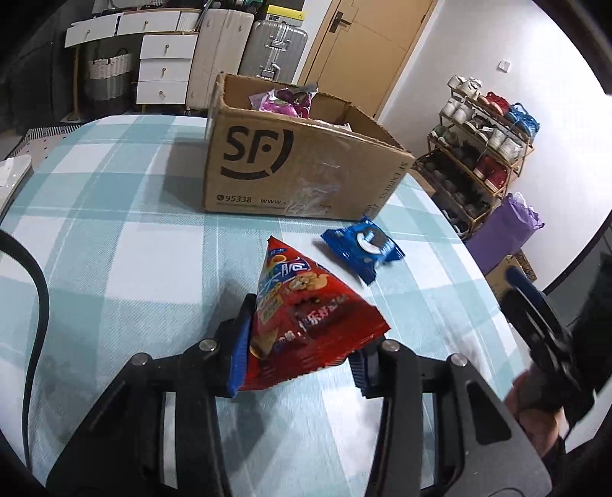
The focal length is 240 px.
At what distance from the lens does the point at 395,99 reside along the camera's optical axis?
2.19m

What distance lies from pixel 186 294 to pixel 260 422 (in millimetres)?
95

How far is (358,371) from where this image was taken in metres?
0.08

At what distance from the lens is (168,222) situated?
18.1 cm

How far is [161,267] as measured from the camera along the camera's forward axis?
6.03 inches

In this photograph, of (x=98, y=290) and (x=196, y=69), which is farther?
(x=196, y=69)

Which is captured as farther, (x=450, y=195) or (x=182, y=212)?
(x=450, y=195)

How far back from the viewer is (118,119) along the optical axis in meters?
0.28

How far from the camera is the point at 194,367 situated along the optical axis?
6.4cm

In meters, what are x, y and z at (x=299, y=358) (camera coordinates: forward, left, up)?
(0.080, 0.000, -0.042)

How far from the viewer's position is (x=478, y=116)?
1.28 meters

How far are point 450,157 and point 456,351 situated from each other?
76.07 inches

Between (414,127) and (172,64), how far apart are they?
2.24 meters

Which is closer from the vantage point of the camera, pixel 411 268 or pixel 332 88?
pixel 411 268

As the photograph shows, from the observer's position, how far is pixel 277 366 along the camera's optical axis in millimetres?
83

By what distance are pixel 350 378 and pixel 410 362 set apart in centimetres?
8.2

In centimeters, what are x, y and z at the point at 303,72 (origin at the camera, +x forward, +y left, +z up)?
(175.8, -2.9, 156.4)

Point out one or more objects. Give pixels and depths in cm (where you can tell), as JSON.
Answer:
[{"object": "red snack bag", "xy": [306, 317], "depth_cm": 8.9}, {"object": "checked table", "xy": [114, 244], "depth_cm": 15.3}, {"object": "blue cookie packet", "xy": [363, 249], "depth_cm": 19.3}, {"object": "cardboard box", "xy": [298, 168]}]
